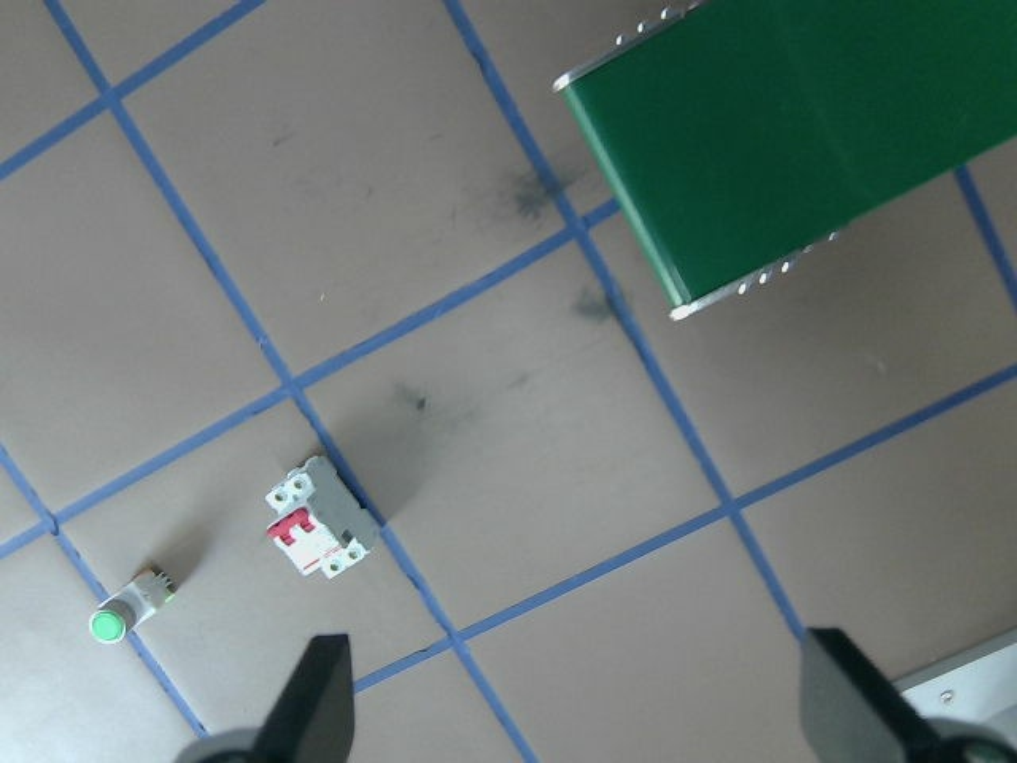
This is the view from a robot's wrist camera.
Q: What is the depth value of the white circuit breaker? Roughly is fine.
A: Approximately 20 in
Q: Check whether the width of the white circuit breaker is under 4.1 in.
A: Yes
